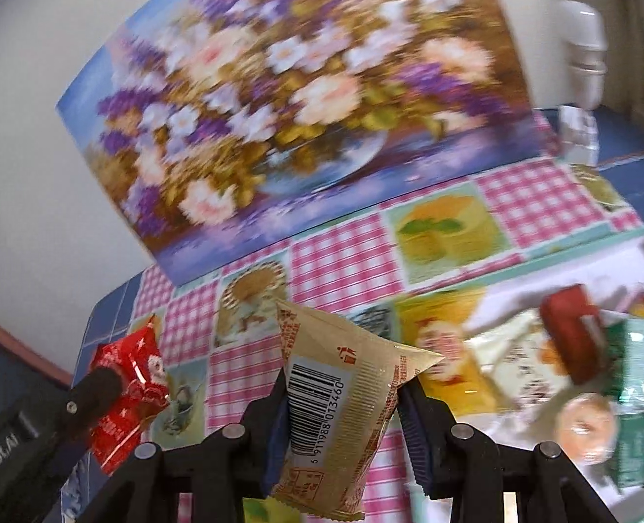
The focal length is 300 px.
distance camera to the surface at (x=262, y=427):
8cm
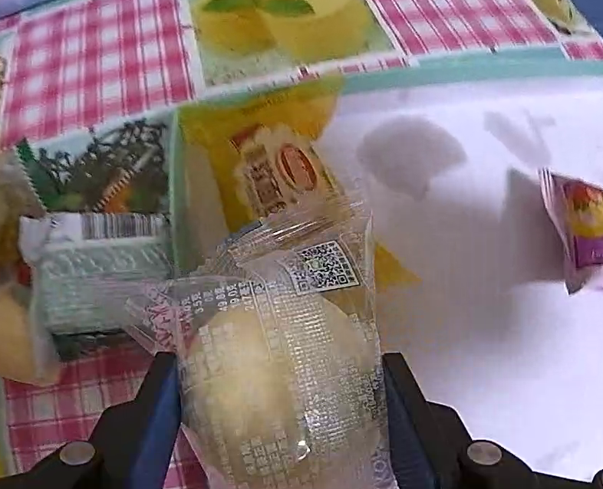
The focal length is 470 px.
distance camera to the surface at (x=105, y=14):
27cm
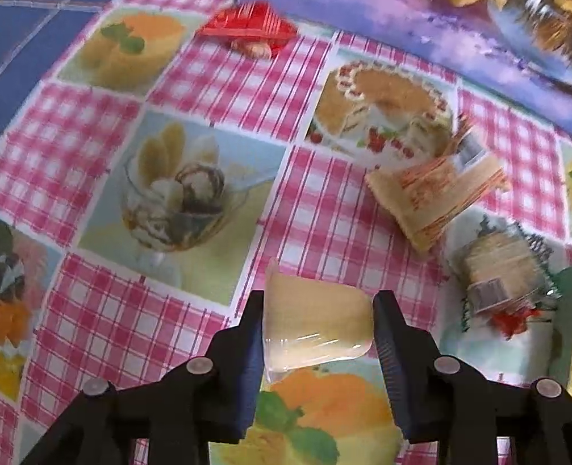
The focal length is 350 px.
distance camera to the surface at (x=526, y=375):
19cm
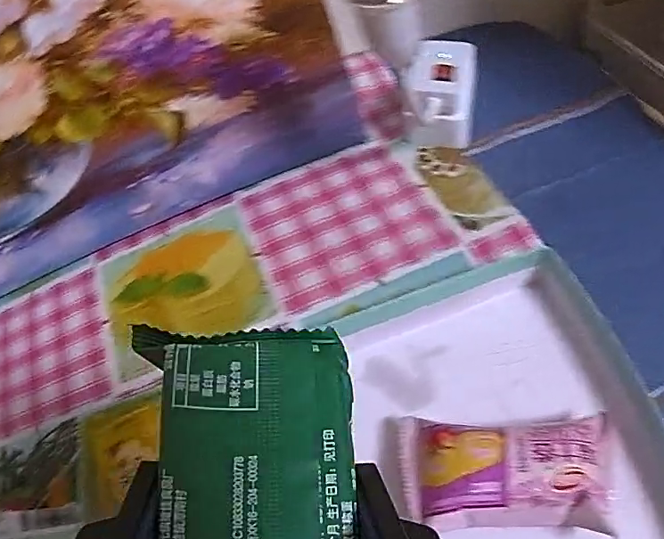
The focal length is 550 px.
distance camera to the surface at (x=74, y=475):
29cm
